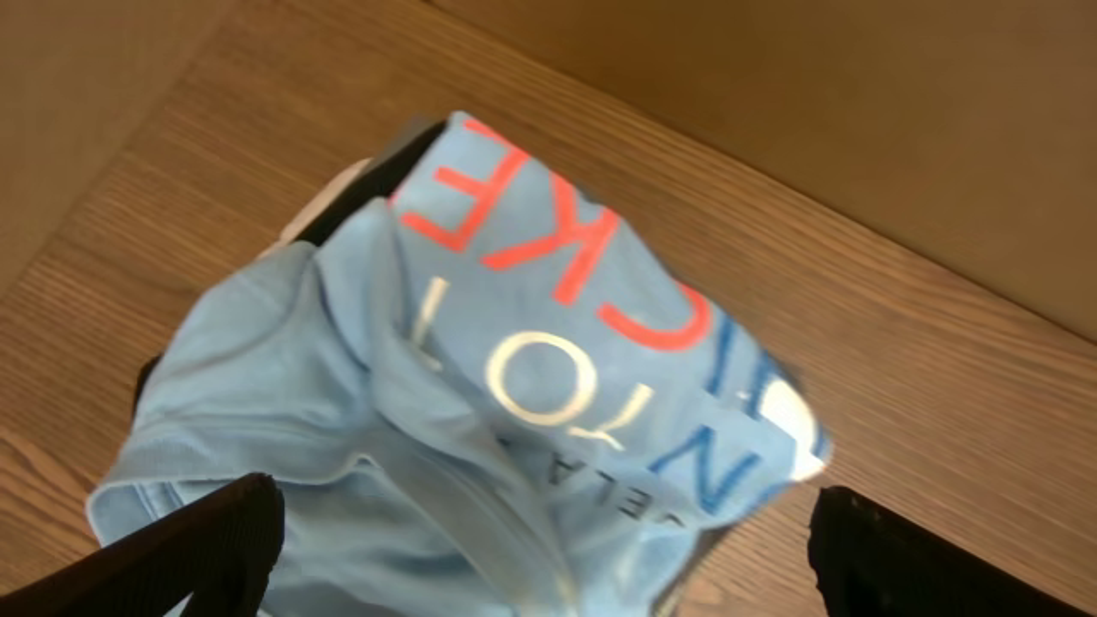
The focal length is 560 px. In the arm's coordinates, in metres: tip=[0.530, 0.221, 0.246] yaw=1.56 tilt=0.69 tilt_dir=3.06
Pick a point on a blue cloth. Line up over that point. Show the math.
Blue cloth: at (511, 413)
Spot straight below the gripper: (528, 474)
Gap right in the picture ≈ -0.006 m
Gap up in the picture ≈ 0.021 m
Picture right, in the arm's axes = (cos(yaw), sin(yaw)) = (cos(1.56), sin(1.56)) = (0.011, 1.000)
Picture up, in the arm's axes = (-sin(yaw), cos(yaw)) = (-1.000, 0.011)
Move = gap right × picture right + gap up × picture up = -0.006 × (0.011, 1.000) + 0.021 × (-1.000, 0.011) = (-0.021, -0.006) m
Goal = tip + move = (0.530, 0.221) + (-0.021, -0.006) = (0.509, 0.215) m
Length of the move = √((-0.021)² + (-0.006)²) = 0.022 m
Lined up already (within 0.02 m)? 0.022 ≥ 0.02, so no
